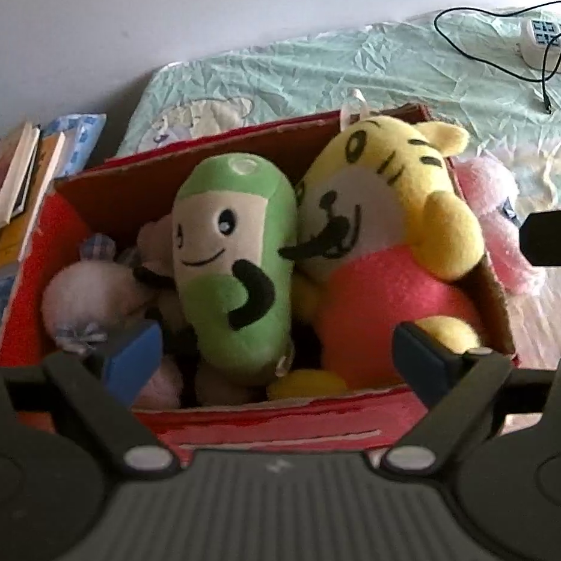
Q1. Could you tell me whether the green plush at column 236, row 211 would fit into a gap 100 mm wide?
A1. Yes

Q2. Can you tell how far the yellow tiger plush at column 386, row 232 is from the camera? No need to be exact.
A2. The depth is 221 mm.

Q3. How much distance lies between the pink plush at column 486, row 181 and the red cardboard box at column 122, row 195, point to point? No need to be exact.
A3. 276 mm

